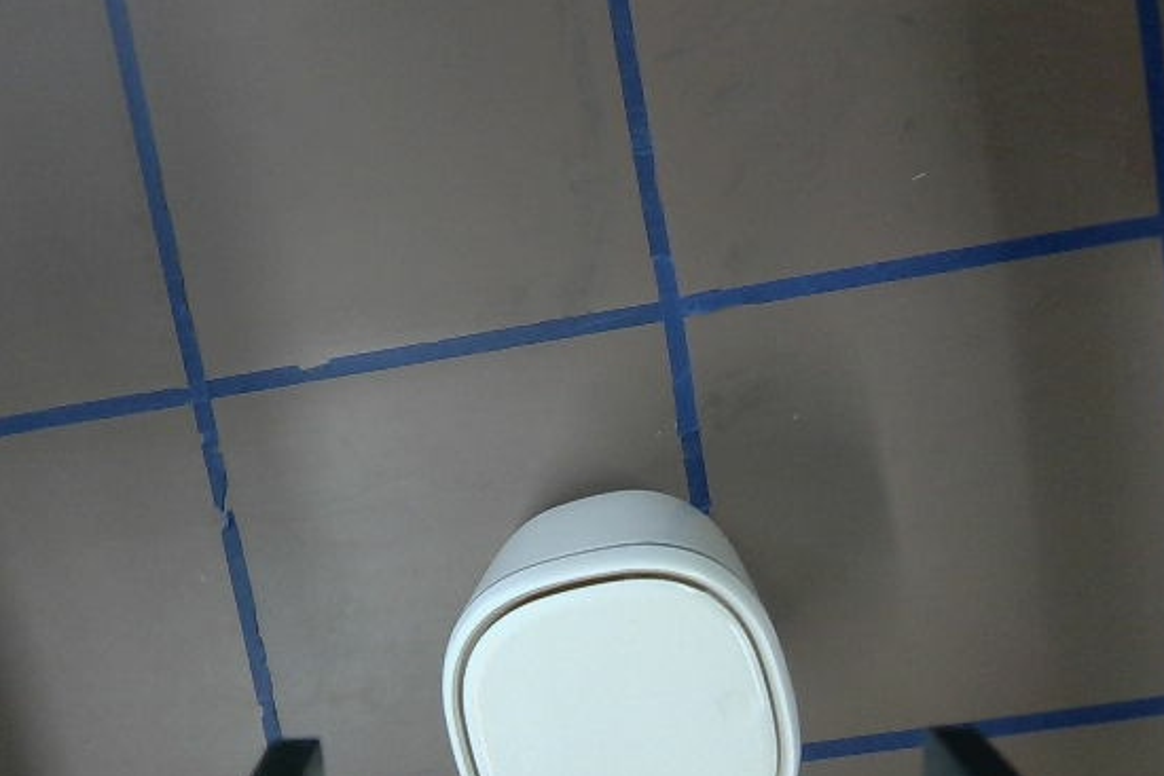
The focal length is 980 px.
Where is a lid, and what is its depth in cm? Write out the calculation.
Pixel: (621, 743)
Edge pixels: (468, 765), (769, 698)
Span in the image = sqrt((769 - 468)**2 + (765 - 698)**2) = 308 px
Real span ~ 11.6 cm
Depth = focal length * real span / span in the image = 980 * 11.6 / 308 = 36.9 cm
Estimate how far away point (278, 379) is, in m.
0.495
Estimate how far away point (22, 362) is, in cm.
50.2
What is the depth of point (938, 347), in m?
0.469
